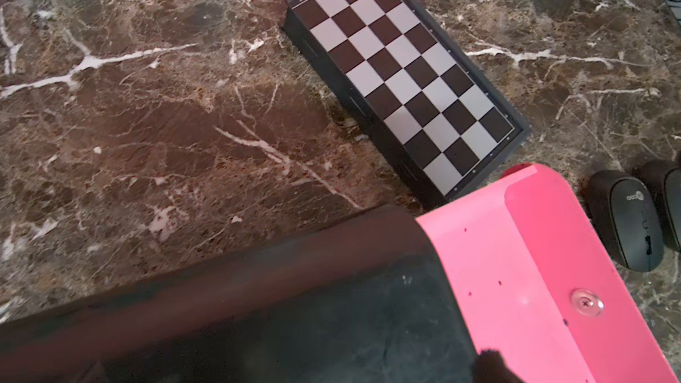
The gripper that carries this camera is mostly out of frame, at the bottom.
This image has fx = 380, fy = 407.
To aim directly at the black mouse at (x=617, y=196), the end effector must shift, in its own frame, down.
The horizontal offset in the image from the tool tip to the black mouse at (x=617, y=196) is 33.0 centimeters right.
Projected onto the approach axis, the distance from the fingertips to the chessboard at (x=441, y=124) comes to 27.3 centimeters.
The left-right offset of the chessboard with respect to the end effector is 14.6 centimeters right.
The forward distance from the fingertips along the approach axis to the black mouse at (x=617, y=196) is 25.9 centimeters.
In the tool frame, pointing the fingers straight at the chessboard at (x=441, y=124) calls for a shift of 14.6 centimeters right and 4.1 centimeters down.
